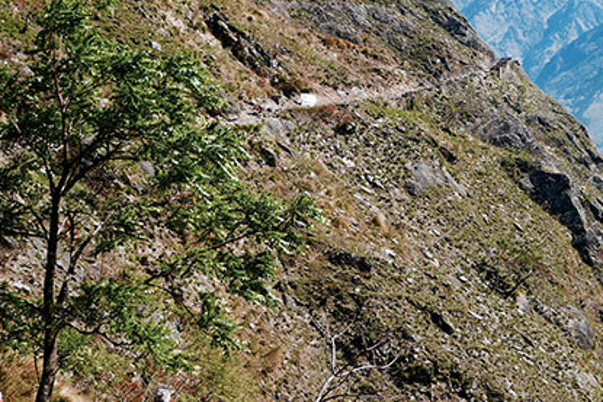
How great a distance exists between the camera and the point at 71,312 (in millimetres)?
9801

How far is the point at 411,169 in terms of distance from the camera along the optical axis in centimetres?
3807

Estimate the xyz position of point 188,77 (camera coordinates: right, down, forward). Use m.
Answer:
(-1.71, -1.88, 9.46)

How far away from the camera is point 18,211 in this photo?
10130 mm

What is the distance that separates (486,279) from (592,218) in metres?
18.4

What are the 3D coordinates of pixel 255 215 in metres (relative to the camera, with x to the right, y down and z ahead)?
(-0.70, 0.21, 9.55)

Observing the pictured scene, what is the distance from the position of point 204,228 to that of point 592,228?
43.2m

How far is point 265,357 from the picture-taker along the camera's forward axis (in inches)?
825

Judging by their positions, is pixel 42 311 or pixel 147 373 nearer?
pixel 42 311

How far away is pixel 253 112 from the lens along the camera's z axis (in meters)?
34.7

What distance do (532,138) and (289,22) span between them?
22343mm

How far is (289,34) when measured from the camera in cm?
4790

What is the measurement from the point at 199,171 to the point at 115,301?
2313 mm

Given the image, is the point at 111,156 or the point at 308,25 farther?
the point at 308,25

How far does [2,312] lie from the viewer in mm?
9769

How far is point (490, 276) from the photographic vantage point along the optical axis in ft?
113

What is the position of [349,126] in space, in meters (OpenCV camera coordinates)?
(2.99, -4.59, 38.07)

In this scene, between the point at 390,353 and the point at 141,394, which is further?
the point at 390,353

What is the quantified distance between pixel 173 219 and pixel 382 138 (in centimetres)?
3139

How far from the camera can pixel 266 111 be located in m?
35.6

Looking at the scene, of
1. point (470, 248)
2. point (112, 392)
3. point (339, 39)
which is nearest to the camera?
point (112, 392)

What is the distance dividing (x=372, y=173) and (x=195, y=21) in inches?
580

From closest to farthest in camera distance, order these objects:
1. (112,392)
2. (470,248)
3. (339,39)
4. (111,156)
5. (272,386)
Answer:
(111,156) < (112,392) < (272,386) < (470,248) < (339,39)
